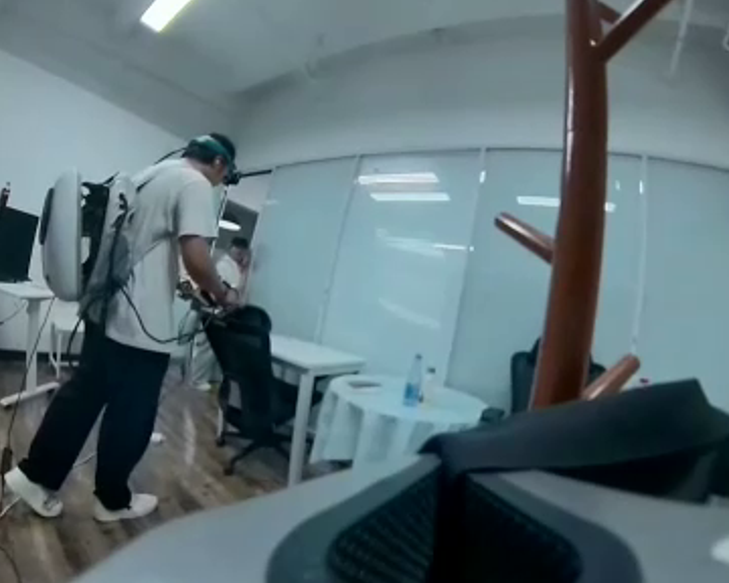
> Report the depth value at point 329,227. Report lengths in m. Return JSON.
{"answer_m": 2.59}
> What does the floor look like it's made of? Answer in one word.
Wood
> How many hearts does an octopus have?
Three hearts
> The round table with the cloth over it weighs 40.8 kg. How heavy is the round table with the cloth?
The round table weighs 40.8 kg.
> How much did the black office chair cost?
Can't tell from the photo
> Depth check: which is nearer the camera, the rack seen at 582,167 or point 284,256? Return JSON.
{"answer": "rack seen at 582,167"}
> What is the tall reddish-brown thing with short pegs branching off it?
It looks like a coat rack.
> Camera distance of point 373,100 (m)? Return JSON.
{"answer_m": 2.63}
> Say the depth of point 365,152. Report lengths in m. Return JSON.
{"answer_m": 2.53}
